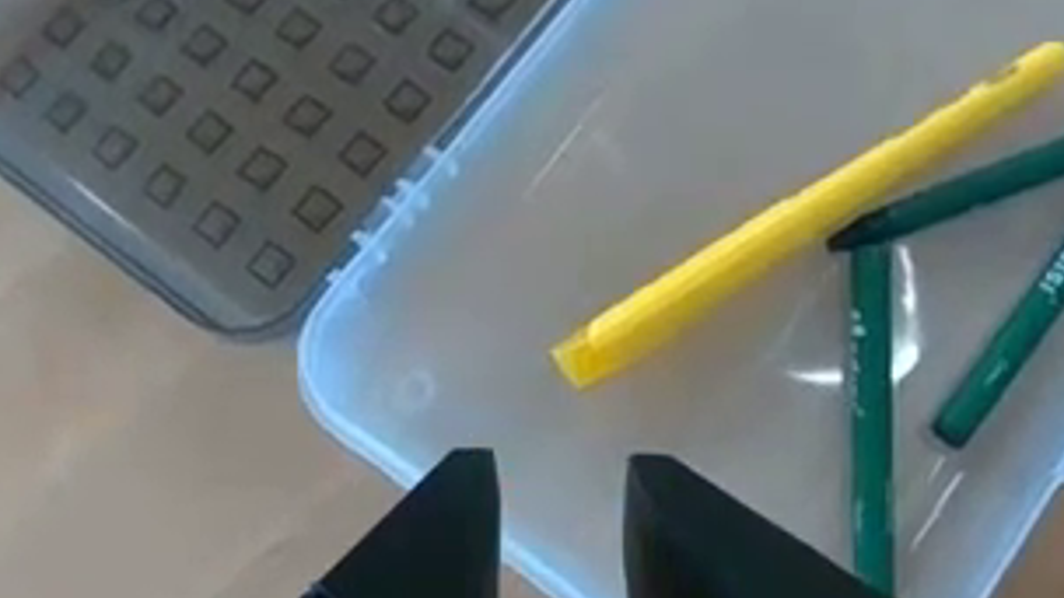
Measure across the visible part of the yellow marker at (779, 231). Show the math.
Actual size ≈ 13.7 cm
Endpoints: (567, 372), (1063, 45)
Size in pixels = √((1063 - 567)² + (372 - 45)²) = 594 px
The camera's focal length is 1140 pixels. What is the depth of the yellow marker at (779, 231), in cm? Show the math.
Distance from the camera = focal length × actual size / size in pixels = 1140 × 13.7 / 594 = 26.3 cm
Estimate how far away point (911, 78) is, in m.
0.265
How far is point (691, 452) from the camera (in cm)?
24.3
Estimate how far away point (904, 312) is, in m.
0.249
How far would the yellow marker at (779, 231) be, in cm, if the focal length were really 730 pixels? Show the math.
Distance from the camera = focal length × actual size / size in pixels = 730 × 13.7 / 594 = 16.8 cm
